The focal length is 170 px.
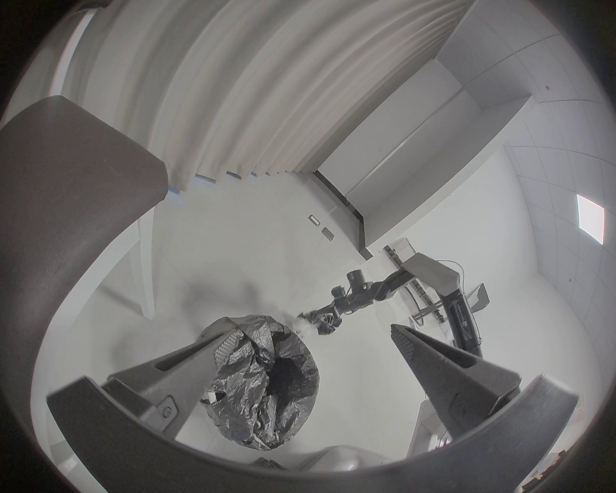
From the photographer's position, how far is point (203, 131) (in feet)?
1.531

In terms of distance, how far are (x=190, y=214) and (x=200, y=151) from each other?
0.268 m

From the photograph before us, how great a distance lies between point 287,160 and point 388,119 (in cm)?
188.9

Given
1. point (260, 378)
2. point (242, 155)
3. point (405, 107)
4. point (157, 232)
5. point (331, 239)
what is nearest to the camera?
point (260, 378)

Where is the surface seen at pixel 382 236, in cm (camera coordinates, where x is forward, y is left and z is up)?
(159.8, -75.8, 10.8)

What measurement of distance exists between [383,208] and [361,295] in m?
2.065

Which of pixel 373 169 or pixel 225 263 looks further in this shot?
pixel 373 169

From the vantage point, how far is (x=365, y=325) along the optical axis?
1.001m

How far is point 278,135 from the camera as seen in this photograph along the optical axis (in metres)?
0.970

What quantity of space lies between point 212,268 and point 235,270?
9.1 centimetres

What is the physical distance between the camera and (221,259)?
0.611 m

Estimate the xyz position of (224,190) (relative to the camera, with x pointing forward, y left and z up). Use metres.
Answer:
(0.869, 0.480, 0.327)

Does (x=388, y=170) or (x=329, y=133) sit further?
(x=388, y=170)

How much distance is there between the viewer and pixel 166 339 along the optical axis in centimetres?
32.8

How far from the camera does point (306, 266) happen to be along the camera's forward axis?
96.7cm

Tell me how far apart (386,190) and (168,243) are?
2.765 meters

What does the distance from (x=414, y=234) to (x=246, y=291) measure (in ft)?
8.953

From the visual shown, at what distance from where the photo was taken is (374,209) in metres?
2.507

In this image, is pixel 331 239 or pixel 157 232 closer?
pixel 157 232

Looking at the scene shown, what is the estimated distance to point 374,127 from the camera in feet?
6.864

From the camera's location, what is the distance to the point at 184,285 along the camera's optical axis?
1.492ft

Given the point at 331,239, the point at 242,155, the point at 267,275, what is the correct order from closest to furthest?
the point at 267,275
the point at 242,155
the point at 331,239

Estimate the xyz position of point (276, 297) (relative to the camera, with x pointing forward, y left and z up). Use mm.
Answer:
(687, 135, -216)
